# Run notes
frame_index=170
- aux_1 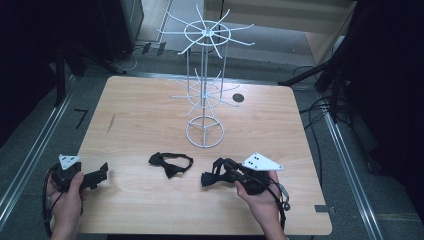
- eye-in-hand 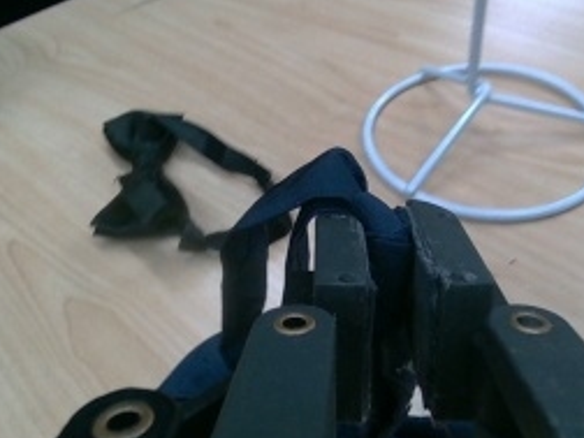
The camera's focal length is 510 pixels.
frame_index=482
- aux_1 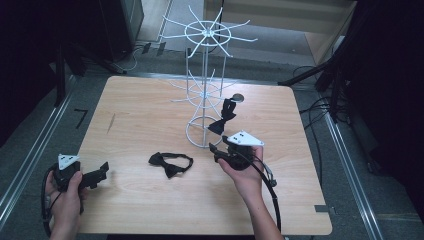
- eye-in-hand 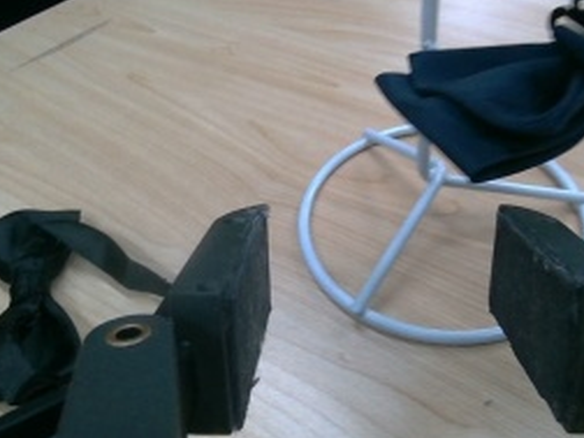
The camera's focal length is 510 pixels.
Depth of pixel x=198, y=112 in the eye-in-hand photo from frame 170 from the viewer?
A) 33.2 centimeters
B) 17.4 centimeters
A) 33.2 centimeters
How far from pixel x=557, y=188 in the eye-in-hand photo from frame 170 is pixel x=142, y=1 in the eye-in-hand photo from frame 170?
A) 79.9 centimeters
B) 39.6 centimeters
B) 39.6 centimeters
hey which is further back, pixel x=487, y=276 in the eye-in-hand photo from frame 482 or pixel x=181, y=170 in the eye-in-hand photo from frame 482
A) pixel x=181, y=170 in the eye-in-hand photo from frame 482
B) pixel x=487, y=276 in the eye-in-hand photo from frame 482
A) pixel x=181, y=170 in the eye-in-hand photo from frame 482
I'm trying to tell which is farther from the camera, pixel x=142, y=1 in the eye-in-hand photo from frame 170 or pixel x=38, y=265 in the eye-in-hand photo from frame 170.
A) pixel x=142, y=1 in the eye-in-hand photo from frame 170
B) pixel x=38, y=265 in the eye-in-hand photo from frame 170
A) pixel x=142, y=1 in the eye-in-hand photo from frame 170
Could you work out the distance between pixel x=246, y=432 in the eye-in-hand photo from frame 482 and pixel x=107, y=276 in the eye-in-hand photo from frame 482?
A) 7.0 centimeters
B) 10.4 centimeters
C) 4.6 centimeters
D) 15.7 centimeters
B) 10.4 centimeters
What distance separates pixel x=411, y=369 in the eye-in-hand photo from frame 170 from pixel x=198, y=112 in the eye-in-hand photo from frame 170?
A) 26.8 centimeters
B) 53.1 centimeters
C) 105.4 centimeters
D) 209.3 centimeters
A) 26.8 centimeters
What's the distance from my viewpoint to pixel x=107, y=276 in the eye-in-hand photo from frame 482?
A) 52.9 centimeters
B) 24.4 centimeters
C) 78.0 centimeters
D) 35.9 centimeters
B) 24.4 centimeters
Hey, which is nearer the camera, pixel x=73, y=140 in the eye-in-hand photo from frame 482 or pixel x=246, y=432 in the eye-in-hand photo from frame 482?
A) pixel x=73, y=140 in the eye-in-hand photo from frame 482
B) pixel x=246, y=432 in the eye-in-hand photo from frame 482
B) pixel x=246, y=432 in the eye-in-hand photo from frame 482
